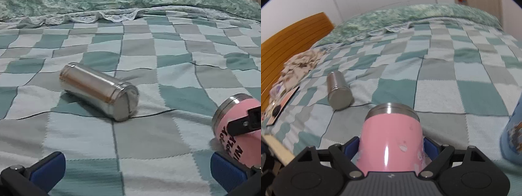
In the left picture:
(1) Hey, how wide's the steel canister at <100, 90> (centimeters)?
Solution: 5.7
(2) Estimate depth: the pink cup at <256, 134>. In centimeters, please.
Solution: 22.2
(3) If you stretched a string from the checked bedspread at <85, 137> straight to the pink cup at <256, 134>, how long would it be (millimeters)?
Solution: 230
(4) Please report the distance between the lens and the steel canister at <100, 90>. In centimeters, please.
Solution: 36.3
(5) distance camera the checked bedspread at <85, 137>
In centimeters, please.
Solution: 32.4
